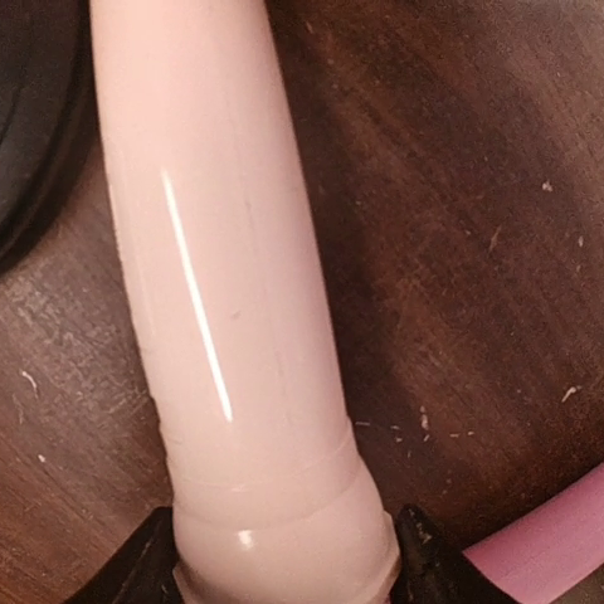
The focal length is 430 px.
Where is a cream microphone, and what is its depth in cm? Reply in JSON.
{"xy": [223, 315], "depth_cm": 6.3}
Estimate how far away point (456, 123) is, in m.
0.097
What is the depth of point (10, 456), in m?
0.097
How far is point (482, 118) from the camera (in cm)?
9.7
